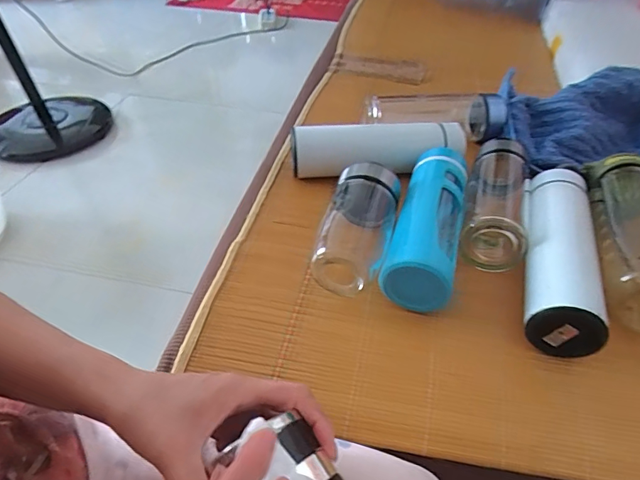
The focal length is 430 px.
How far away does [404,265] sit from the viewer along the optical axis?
1.240 ft

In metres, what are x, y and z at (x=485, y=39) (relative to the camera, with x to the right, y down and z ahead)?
(0.435, -0.524, 1.094)

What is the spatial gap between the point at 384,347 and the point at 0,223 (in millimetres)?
1096

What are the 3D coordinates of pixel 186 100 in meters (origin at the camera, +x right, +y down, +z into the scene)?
(-0.489, -0.514, 1.633)

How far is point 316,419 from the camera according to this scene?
0.270 metres

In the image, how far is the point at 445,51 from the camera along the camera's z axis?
1.230m

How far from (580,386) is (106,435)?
410mm

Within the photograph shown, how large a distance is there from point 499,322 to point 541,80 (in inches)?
35.72

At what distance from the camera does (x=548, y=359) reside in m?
0.367

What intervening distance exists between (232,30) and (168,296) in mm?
1879

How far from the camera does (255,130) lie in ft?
5.058

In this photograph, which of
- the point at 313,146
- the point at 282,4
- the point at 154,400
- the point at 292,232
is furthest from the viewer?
the point at 282,4

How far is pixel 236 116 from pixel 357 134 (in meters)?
1.122

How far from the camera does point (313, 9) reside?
2173 mm

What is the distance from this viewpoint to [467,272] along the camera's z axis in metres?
0.452

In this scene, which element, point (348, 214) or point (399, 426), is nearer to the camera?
point (399, 426)

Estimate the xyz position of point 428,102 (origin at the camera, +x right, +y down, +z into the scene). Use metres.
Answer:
(0.153, -0.195, 0.597)

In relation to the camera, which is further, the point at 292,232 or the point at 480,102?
the point at 480,102

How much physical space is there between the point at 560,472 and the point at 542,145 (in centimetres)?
42.4

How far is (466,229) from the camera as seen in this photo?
43.4 cm

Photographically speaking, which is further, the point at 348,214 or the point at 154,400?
the point at 348,214

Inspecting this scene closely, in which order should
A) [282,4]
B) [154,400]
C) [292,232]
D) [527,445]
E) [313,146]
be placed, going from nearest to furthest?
[154,400] → [527,445] → [292,232] → [313,146] → [282,4]

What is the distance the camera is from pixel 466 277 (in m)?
0.447
